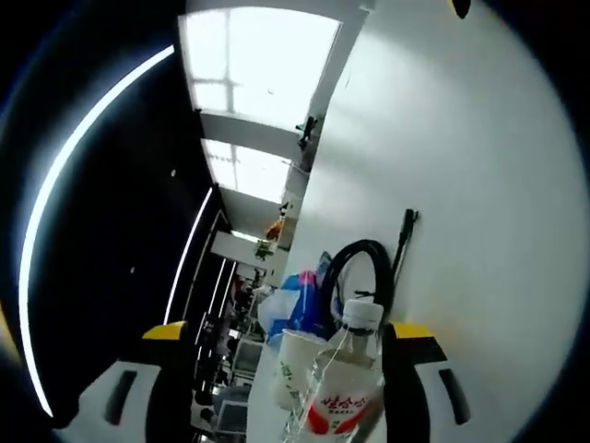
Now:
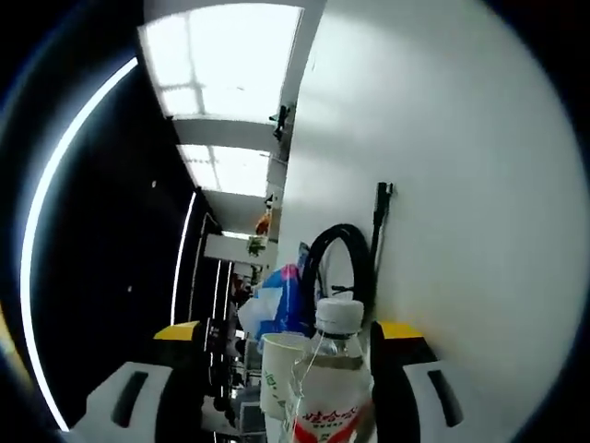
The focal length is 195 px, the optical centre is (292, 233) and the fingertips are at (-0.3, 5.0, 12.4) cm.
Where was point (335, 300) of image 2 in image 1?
[360, 301]
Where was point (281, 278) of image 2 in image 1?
[299, 282]
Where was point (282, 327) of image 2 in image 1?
[296, 326]
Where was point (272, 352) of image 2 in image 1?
[292, 343]
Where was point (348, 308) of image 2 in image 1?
[372, 308]
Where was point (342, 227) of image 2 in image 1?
[368, 242]
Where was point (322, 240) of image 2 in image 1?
[345, 252]
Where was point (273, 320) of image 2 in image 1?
[288, 319]
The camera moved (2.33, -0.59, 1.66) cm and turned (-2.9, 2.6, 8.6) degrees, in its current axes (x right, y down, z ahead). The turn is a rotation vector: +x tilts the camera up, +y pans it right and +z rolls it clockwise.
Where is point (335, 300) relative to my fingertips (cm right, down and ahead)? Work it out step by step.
In image 1: (360, 301)
Lens distortion: too large to triangulate
Estimated depth ≈ 14.2 cm
Right of the camera ≈ 3.3 cm
Down from the camera ≈ 5.1 cm
From the fingertips = (right, down, depth) - fingertips = (3.3, 5.1, 14.2) - (-0.3, 5.0, 12.4) = (3.6, 0.1, 1.8) cm
Between the fingers? no
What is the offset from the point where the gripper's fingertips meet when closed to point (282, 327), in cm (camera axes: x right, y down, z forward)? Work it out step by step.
In image 1: (296, 326)
Lens distortion: too large to triangulate
Estimated depth ≈ 24.8 cm
Right of the camera ≈ -1.4 cm
Down from the camera ≈ 12.9 cm
From the fingertips = (right, down, depth) - fingertips = (-1.4, 12.9, 24.8) - (-0.3, 5.0, 12.4) = (-1.1, 7.9, 12.4) cm
Between the fingers? no
